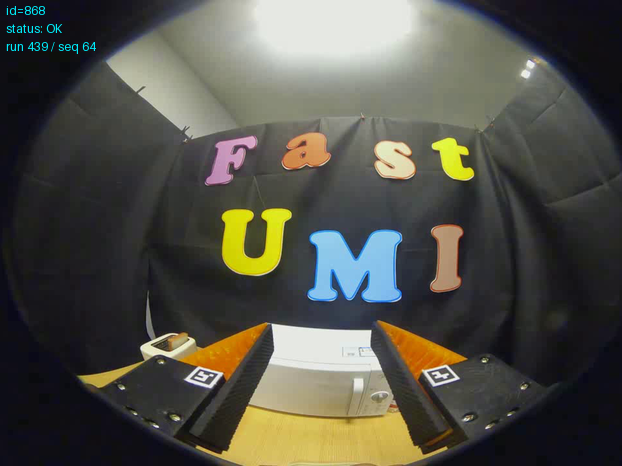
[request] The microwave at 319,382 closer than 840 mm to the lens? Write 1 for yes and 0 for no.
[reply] 1
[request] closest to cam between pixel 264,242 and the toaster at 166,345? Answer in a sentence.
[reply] Of pixel 264,242 and the toaster at 166,345, the camera is closer to the toaster at 166,345.
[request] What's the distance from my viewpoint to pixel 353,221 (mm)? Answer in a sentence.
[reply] Seen from the camera, pixel 353,221 lies at a depth of 786 mm.
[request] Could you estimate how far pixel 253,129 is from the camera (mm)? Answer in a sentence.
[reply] Looking through the camera, pixel 253,129 is about 1032 mm away.
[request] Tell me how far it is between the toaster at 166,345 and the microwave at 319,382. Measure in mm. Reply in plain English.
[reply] Straight-line distance, the toaster at 166,345 to the microwave at 319,382: 499 mm.
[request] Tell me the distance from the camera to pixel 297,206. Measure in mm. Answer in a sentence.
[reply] Measured from the camera, pixel 297,206 is 852 mm away.
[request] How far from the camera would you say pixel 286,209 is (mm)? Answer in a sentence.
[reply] Pixel 286,209 lies at roughly 855 mm from the camera.
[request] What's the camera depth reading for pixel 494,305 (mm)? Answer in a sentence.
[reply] Judging by eye, pixel 494,305 is 587 mm from the camera.
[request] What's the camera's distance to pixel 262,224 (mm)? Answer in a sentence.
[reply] Pixel 262,224 sits 855 mm from the camera.
